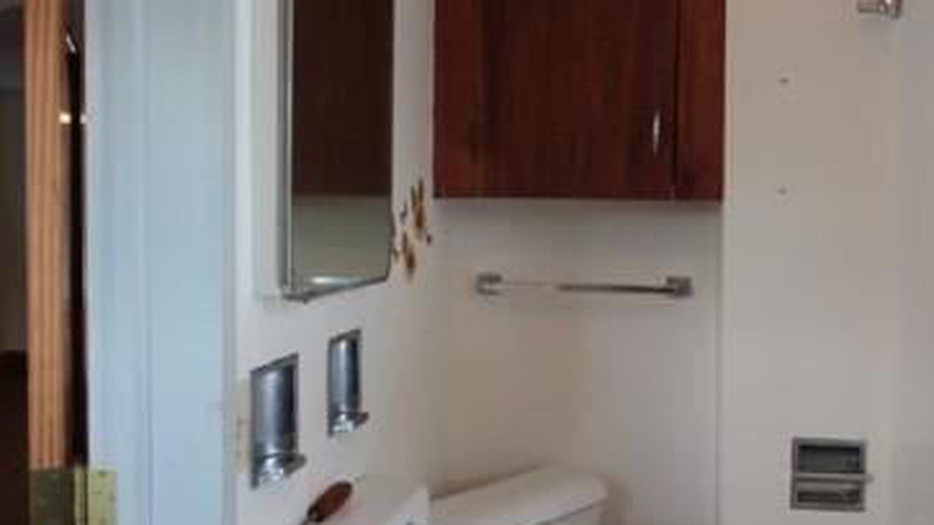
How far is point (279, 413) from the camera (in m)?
1.10
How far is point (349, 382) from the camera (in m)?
1.37
